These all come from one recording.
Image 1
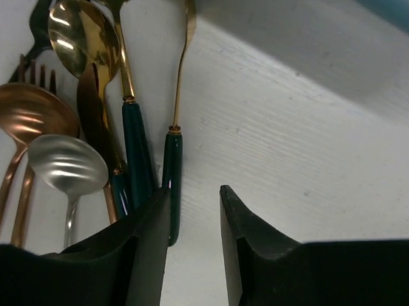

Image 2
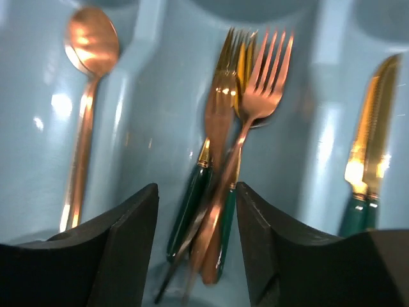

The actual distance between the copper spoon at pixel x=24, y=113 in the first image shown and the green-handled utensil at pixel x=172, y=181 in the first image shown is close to 94mm.
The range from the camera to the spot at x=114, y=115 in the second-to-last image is 183mm.
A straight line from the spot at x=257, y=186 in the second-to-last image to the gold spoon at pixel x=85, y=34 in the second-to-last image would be 141mm long.
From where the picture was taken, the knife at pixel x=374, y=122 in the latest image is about 195mm away.
